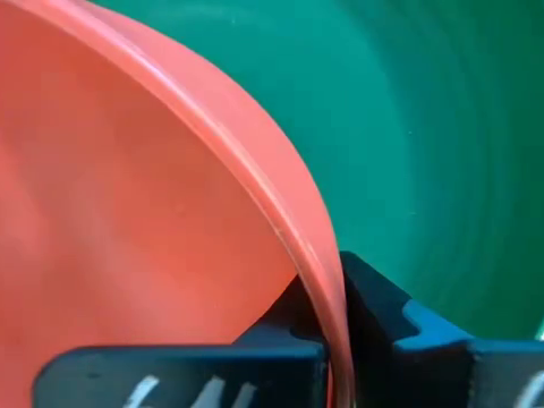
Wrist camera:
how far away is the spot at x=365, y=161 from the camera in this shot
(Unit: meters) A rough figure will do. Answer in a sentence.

In camera coordinates, the spot at x=365, y=161 has a depth of 0.16 metres.

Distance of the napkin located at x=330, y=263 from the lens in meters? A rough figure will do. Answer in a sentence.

I can't see the napkin here.

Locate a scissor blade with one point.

I can't find the scissor blade in this picture.

